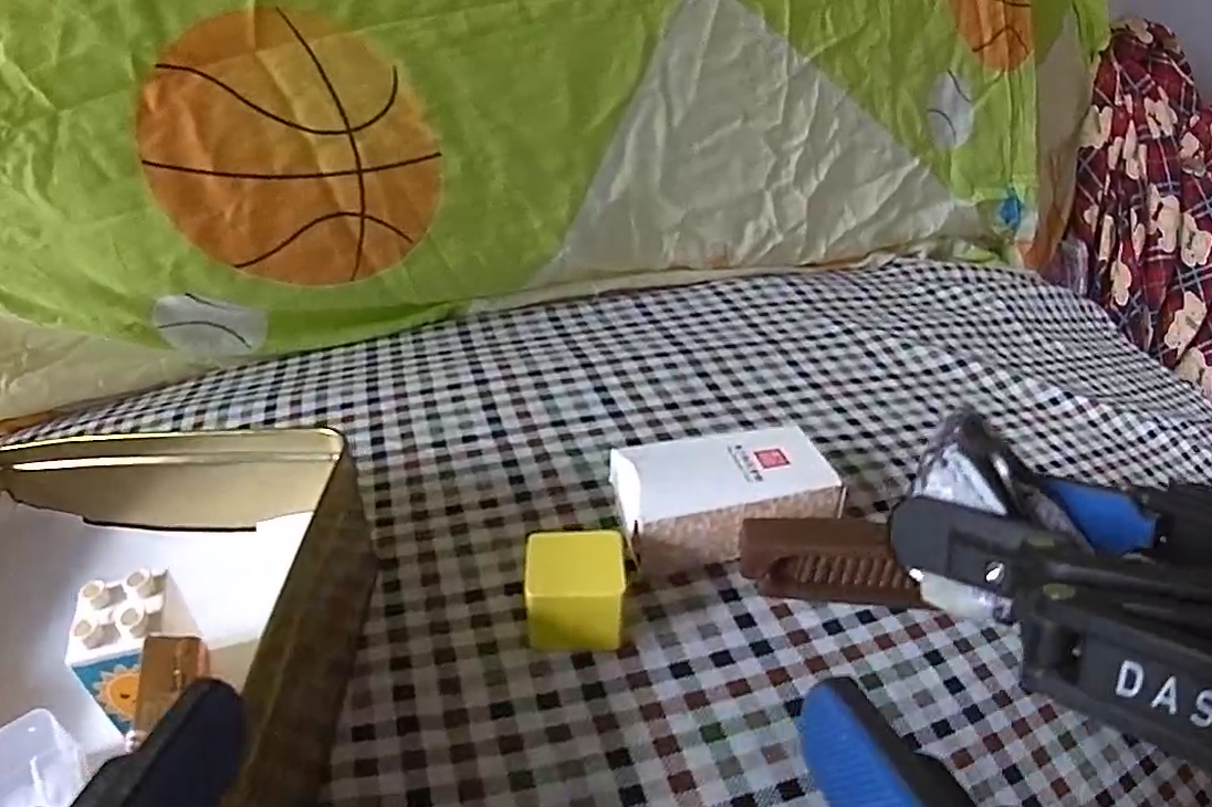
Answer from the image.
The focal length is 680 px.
Q1. Moving the brown comb away from the photo's centre by pulling: which side is the puller on, right or left?
A1. right

Q2. Between the brown comb and the yellow cube at (576,589), which has the smaller pixel column number, counting from the image's left edge: the brown comb or the yellow cube at (576,589)?
A2. the yellow cube

Q3. Held up as a printed transparency and seen from its printed side, which side of the white studded block at (126,631) would the yellow cube at (576,589) be on, left or right?
A3. right

